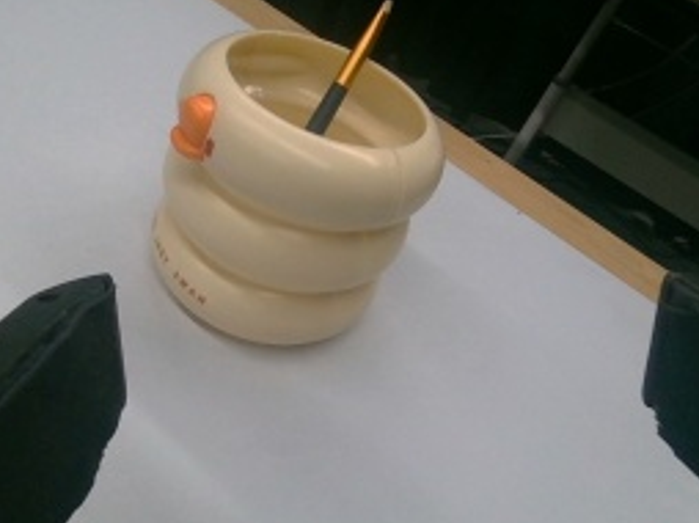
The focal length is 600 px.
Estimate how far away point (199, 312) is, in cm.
23.6
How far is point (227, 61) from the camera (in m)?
0.204
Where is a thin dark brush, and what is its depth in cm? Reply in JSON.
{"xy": [350, 67], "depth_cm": 24.4}
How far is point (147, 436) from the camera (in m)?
0.206
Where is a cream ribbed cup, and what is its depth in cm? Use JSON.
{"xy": [298, 191], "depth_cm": 19.4}
